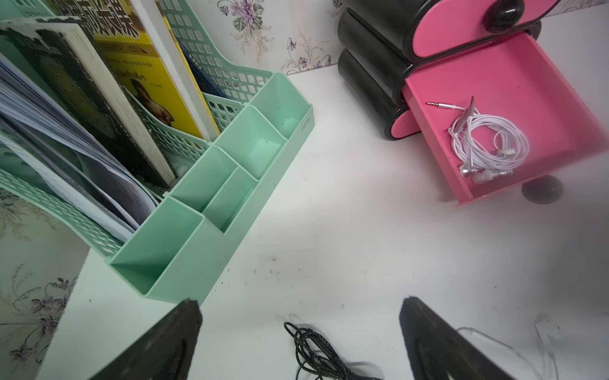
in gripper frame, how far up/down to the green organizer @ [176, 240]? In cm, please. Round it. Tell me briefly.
Move 9 cm down.

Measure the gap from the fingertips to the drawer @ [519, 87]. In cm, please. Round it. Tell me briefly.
That's about 38 cm.

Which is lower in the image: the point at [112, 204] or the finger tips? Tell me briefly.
In the image, the finger tips appear lower than the point at [112, 204].

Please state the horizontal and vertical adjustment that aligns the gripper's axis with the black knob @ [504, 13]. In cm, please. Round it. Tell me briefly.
Slide 20 cm to the right and 14 cm up.

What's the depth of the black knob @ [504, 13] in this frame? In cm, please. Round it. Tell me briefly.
Roughly 21 cm.

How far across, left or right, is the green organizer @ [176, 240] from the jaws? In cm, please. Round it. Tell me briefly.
Close to 16 cm to the left.

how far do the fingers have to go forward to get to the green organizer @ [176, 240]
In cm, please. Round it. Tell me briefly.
15 cm.

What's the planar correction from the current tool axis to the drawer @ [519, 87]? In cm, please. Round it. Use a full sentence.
Move the gripper 28 cm to the right and 7 cm up.

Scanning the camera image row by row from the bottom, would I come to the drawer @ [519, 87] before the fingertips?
No.

